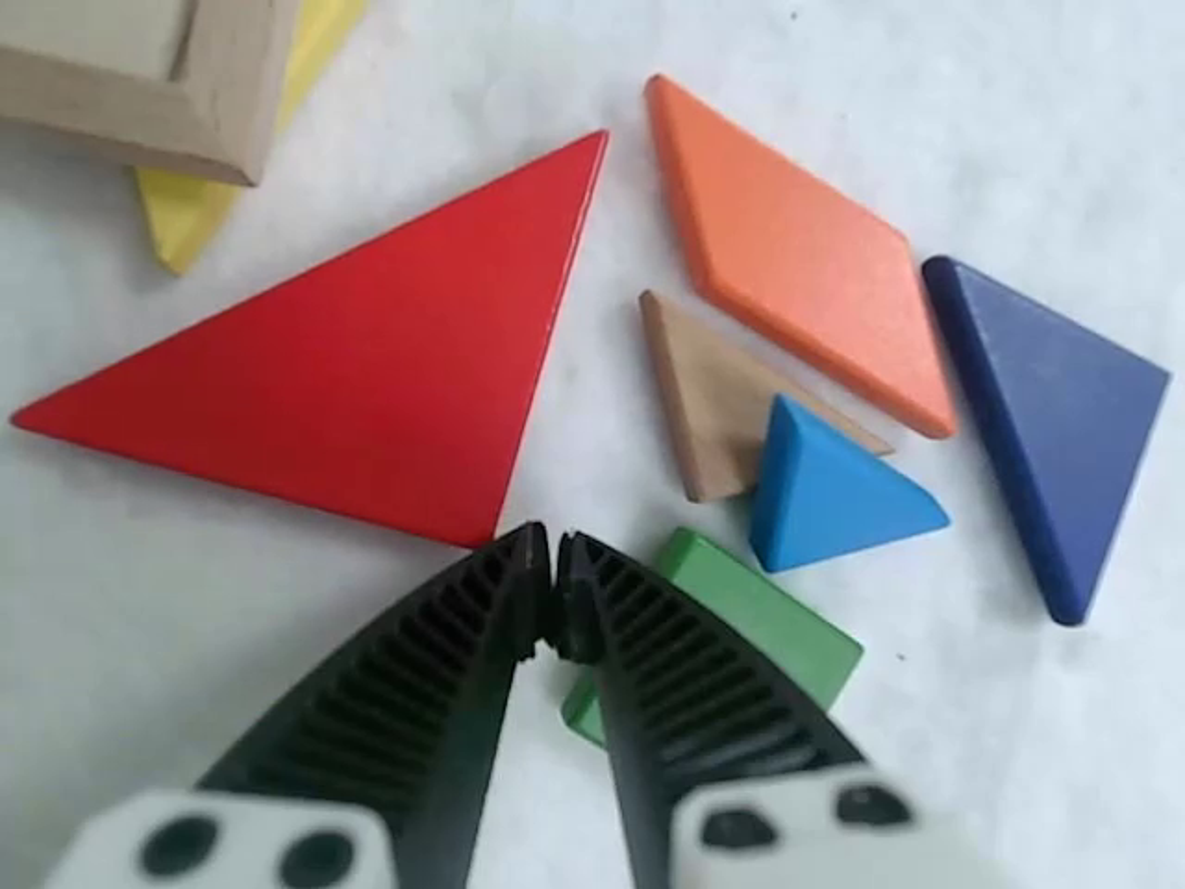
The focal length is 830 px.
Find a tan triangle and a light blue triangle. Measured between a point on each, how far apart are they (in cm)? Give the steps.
Tan triangle: pixel (704, 400), depth ~ 13.0 cm
Light blue triangle: pixel (826, 491), depth ~ 12.3 cm
Offset across the image ~ 2.2 cm
Depth offset = 13.0 - 12.3 = 0.7 cm
Distance = sqrt(offset across the image**2 + depth offset**2) = sqrt(2.2**2 + 0.7**2) = 2.3 cm
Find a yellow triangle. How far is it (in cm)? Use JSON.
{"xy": [184, 234], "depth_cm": 11.6}
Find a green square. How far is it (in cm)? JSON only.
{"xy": [769, 628], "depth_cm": 12.4}
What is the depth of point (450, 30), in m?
0.130
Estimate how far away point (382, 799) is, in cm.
7.6
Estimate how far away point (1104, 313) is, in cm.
14.5
